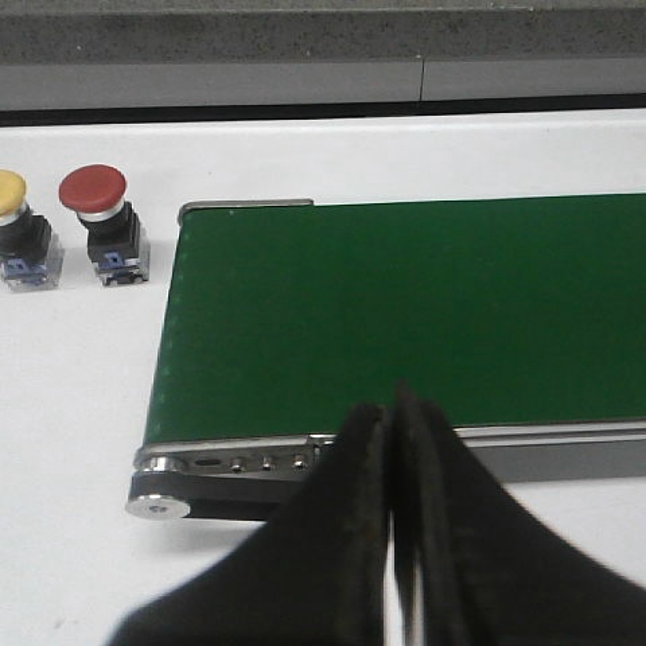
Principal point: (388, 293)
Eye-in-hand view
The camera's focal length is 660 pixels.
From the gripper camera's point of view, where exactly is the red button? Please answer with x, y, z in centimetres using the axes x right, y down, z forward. [-17.4, -6.1, 39.2]
